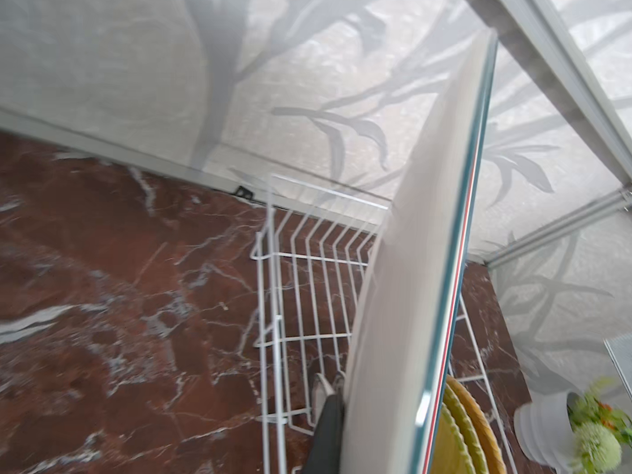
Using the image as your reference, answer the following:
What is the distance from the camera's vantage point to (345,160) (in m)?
0.487

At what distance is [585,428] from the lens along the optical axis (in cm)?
45.0

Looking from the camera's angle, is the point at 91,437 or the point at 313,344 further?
the point at 313,344

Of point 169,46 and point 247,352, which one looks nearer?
point 169,46

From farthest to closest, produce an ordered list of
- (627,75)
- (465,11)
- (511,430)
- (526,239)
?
(526,239), (511,430), (627,75), (465,11)

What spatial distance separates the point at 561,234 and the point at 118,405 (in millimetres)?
926

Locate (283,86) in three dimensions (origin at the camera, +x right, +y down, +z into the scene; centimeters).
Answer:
(-3.6, -17.1, 37.5)

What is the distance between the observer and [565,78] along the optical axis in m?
0.334

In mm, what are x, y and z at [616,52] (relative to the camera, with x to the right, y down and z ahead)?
(394, -227, 348)

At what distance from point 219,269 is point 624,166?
2.344 feet

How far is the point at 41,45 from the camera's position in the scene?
1.082ft

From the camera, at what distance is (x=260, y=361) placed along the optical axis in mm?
381

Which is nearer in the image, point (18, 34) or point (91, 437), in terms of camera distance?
point (91, 437)

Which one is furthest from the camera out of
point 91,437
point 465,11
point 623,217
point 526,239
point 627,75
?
point 526,239

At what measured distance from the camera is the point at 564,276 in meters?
0.697

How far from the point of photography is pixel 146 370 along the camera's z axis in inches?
12.71

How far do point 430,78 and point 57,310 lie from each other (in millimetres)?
463

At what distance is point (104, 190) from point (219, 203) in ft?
0.410

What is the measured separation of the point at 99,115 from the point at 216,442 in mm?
373

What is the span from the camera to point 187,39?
1.074 feet

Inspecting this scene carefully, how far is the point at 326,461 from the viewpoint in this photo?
68 millimetres

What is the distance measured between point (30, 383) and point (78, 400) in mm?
36

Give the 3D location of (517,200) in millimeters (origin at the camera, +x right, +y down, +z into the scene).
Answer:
(456, -77, 628)
